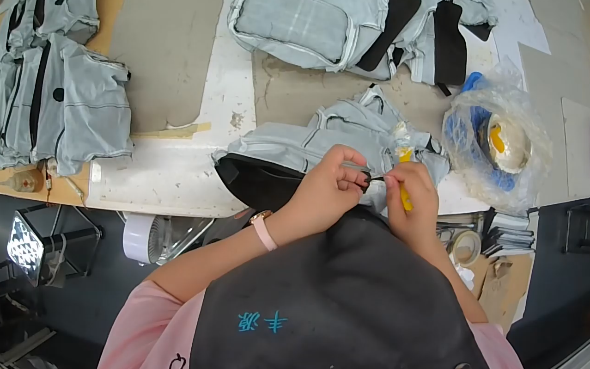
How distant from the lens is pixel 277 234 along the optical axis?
298 mm

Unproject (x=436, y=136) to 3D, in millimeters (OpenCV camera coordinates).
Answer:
(323, -104, 587)

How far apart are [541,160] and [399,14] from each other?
1.584 ft

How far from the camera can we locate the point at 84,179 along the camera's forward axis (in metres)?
0.582

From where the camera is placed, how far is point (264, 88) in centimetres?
61.2

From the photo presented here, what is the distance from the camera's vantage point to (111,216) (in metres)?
1.336

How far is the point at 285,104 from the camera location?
615 millimetres

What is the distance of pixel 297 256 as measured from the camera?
0.871 ft

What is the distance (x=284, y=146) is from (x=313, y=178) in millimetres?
145

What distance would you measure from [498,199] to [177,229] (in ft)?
3.219

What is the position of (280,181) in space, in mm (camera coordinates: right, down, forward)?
(-23, -4, 451)

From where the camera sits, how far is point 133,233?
65.5cm

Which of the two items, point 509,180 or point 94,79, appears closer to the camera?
point 94,79

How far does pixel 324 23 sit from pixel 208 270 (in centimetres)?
47.6

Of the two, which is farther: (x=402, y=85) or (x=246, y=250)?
(x=402, y=85)

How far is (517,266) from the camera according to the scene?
648 mm

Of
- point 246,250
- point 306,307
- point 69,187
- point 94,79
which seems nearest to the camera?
point 306,307

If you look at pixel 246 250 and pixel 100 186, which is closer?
pixel 246 250

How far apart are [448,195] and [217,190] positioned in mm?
543

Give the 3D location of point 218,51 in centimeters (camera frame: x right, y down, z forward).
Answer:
(-18.6, -31.6, 61.2)

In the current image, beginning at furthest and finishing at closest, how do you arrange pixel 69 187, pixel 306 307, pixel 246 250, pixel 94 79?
1. pixel 69 187
2. pixel 94 79
3. pixel 246 250
4. pixel 306 307

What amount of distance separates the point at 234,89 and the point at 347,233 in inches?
17.69

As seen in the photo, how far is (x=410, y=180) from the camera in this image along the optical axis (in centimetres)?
32.1
